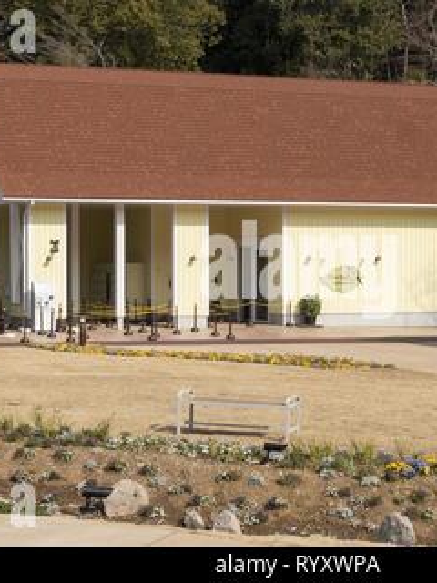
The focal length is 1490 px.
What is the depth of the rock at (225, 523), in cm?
1342.2
